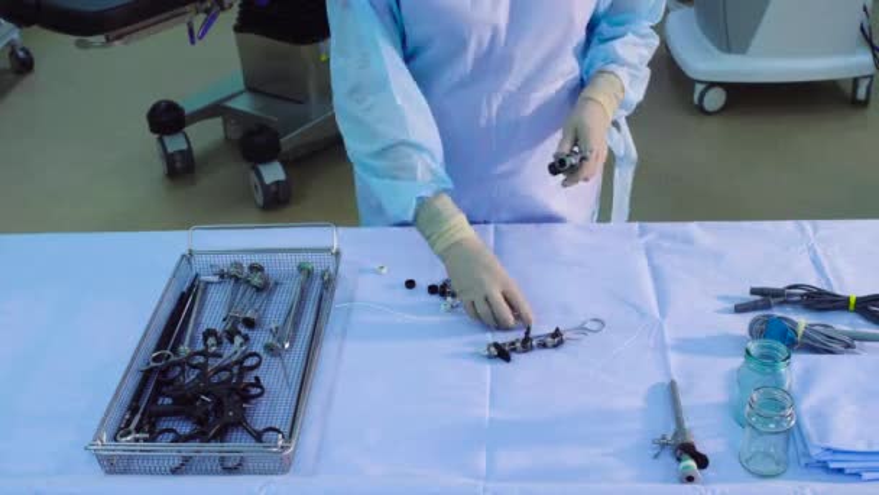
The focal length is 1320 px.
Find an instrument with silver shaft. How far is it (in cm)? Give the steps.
Position in the image: (683, 443)
Edges: (668, 384), (691, 482)
Apparent size = sqrt((691 - 668)^2 + (482 - 384)^2) = 101 px
True size: about 12.5 cm
Distance from the camera = focal length * true size / apparent size = 1320 * 12.5 / 101 = 163.4 cm
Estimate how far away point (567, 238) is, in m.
2.075
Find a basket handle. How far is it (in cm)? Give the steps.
Position in the image: (268, 227)
Edges: (190, 230), (337, 230)
Apparent size = 337 - 190 = 147 px
True size: about 23.8 cm
Distance from the camera = focal length * true size / apparent size = 1320 * 23.8 / 147 = 213.7 cm
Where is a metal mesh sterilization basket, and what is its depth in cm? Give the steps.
Position in the image: (269, 372)
Edges: (159, 474), (318, 225)
Apparent size = sqrt((318 - 159)^2 + (474 - 225)^2) = 295 px
True size: about 39.3 cm
Distance from the camera = focal length * true size / apparent size = 1320 * 39.3 / 295 = 175.9 cm
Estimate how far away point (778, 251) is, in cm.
201.7
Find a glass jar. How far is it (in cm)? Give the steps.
Position in the image: (761, 372)
Edges: (733, 416), (781, 343)
Apparent size = sqrt((781 - 733)^2 + (416 - 343)^2) = 87 px
True size: about 11.2 cm
Distance from the camera = focal length * true size / apparent size = 1320 * 11.2 / 87 = 169.9 cm
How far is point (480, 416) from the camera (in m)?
1.736
